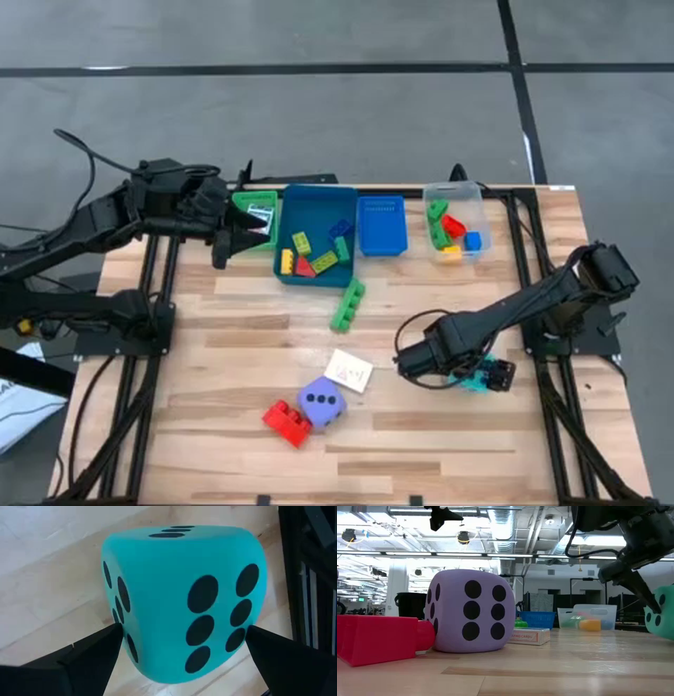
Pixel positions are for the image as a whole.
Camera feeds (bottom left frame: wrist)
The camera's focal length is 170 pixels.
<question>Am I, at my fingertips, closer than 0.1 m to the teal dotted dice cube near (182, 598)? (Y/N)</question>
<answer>Y</answer>
